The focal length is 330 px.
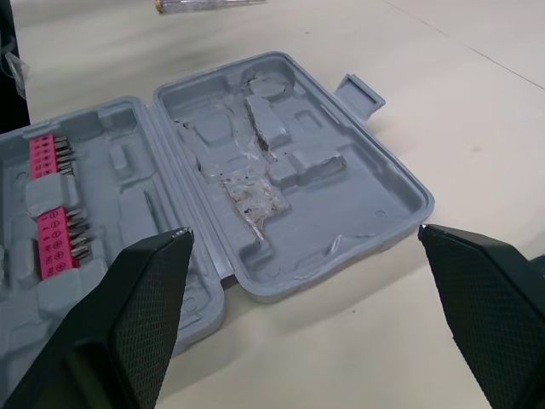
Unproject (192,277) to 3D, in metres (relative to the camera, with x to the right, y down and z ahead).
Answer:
(-0.043, 0.038, 0.178)

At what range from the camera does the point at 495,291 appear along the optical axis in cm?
6.8

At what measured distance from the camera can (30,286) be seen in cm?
17.5

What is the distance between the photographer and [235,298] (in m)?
0.178

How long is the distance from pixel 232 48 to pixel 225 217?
9.16 inches

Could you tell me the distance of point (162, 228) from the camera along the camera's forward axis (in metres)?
0.191

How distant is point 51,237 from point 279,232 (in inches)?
5.07

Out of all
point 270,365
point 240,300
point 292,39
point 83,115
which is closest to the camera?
point 270,365

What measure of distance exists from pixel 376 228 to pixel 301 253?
0.047 m

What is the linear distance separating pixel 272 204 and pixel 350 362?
0.096m

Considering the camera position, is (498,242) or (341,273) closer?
(498,242)

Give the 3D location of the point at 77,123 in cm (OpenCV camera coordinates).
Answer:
(-14.9, -6.1, 25.1)

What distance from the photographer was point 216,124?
0.845 feet

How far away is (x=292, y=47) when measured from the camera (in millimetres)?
346

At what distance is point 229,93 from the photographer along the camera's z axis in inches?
11.16

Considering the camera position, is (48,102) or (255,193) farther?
(48,102)

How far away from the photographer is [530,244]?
0.632ft

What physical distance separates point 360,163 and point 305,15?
256 mm

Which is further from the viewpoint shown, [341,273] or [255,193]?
[255,193]

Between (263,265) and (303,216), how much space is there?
1.61 inches

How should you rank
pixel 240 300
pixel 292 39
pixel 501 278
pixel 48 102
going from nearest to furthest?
pixel 501 278 → pixel 240 300 → pixel 48 102 → pixel 292 39

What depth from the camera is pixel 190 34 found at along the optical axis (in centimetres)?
37.0

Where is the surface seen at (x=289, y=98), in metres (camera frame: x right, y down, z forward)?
(0.011, -0.085, 0.269)
